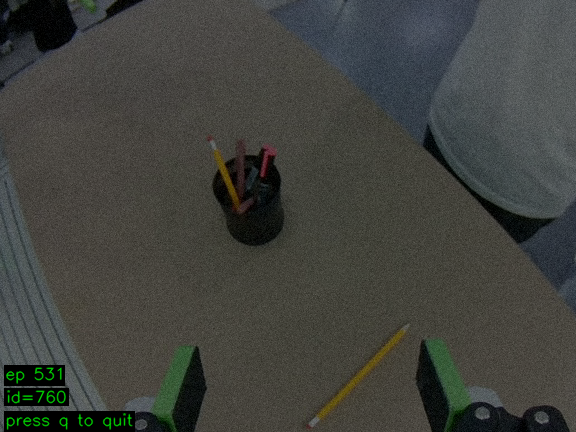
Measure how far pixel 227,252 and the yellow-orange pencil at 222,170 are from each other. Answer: 4.9 inches
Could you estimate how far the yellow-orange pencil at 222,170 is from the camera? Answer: 19.1 inches
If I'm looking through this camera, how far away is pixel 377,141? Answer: 24.6 inches
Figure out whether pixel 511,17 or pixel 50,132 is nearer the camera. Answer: Pixel 511,17
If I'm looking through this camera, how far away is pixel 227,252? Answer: 21.7 inches
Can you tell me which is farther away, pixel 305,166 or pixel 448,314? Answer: Pixel 305,166
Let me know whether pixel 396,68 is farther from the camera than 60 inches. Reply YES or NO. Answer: YES
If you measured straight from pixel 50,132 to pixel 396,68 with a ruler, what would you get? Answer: 71.7 inches
